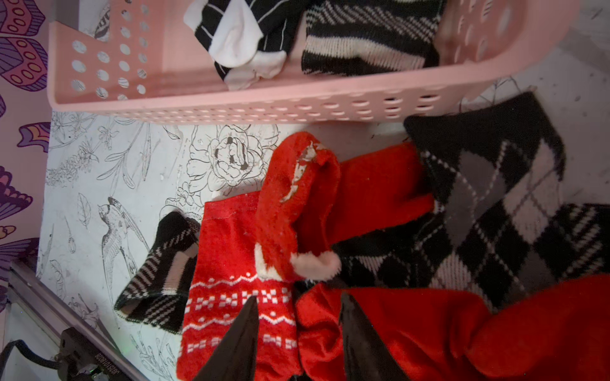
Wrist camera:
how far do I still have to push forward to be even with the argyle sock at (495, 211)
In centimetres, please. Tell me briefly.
Looks like 3.1 cm.

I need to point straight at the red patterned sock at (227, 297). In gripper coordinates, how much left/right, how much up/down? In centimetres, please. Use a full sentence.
Move the gripper 5.2 cm to the left and 4.7 cm down.

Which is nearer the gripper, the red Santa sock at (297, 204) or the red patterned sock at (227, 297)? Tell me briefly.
Pretty sure it's the red Santa sock.

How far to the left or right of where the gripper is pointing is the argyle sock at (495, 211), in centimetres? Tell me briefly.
I'd say 10.0 cm to the right.

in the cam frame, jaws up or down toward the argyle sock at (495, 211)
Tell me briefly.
Up in the wrist-cam view.

